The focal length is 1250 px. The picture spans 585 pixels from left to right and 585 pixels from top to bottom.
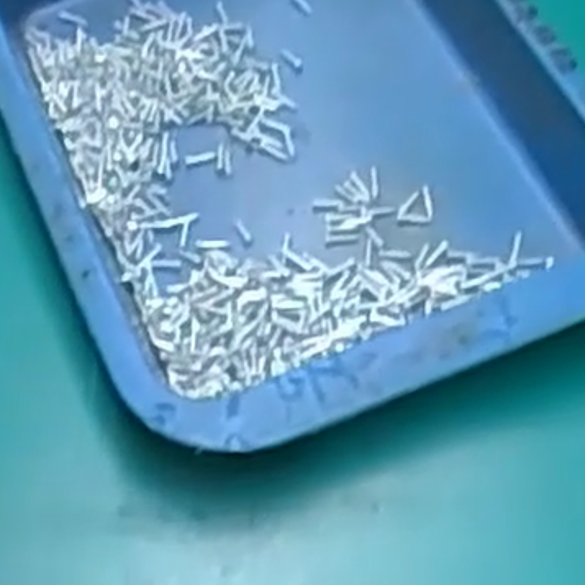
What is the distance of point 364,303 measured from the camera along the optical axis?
10.65 inches

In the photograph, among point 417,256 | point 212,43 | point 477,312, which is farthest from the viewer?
point 212,43

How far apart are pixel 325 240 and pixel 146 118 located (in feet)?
0.17

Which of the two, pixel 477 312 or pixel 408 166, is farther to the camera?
pixel 408 166

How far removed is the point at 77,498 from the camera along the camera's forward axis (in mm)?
256

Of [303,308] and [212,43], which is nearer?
[303,308]

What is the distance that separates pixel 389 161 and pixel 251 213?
3.4 centimetres

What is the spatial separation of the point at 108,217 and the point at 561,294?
9.9cm

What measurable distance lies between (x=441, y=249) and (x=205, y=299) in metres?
0.05

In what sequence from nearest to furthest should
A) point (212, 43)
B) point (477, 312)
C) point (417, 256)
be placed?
point (477, 312) → point (417, 256) → point (212, 43)

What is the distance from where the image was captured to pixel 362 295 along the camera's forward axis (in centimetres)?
27.1

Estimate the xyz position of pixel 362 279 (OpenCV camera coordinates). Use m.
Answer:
(0.015, -0.003, 0.273)

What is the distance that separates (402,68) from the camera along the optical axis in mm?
296

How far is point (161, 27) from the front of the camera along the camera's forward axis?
306mm

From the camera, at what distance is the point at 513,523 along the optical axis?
10.13 inches

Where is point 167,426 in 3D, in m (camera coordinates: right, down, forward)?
(-0.023, 0.025, 0.233)

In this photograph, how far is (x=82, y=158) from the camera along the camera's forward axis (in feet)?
0.93

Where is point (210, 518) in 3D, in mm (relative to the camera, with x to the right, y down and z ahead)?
(-17, 46, 255)

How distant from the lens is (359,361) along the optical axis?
240 millimetres

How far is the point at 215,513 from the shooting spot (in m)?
0.26

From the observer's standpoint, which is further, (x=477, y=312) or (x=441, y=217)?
(x=441, y=217)

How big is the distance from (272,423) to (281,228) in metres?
0.06
